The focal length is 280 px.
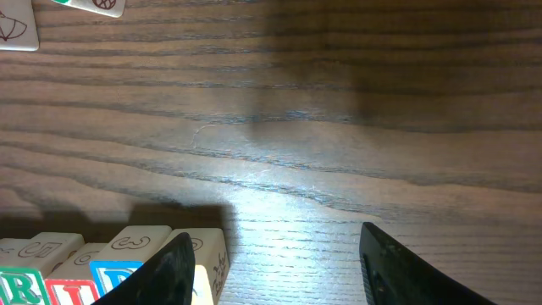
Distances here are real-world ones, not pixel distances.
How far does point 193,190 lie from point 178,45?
0.240 feet

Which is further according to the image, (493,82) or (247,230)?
(247,230)

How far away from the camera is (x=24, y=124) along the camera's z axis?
0.488 ft

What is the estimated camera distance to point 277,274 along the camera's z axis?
0.521ft

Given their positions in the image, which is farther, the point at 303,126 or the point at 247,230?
the point at 247,230

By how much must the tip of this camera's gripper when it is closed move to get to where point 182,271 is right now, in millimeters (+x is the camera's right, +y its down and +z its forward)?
(-26, 2, -10)

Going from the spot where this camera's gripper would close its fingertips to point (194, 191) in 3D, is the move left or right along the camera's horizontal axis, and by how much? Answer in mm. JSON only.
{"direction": "left", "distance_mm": 40}

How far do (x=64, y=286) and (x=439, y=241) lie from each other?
195 millimetres

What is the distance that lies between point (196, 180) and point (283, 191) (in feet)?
0.152

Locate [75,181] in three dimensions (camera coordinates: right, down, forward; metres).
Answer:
(-0.110, 0.017, 0.156)

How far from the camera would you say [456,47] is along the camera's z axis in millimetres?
113

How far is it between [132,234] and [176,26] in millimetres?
112

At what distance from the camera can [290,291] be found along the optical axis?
16.1 centimetres

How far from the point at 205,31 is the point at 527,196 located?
0.167 metres

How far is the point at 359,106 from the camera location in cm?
12.5

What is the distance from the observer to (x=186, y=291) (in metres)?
0.087

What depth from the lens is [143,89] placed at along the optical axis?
135 millimetres

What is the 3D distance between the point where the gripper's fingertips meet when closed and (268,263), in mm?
69

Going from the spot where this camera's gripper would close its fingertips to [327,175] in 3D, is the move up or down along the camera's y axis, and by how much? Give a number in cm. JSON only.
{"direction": "up", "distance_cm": 2.3}

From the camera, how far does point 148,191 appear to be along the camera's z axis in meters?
0.152

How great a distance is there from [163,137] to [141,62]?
38 millimetres

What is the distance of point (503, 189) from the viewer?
12.8cm

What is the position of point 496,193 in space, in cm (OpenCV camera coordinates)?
(10.8, 2.0, 12.9)

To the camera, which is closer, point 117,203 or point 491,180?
point 491,180

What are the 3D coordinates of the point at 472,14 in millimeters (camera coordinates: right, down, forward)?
(81, -55, 109)
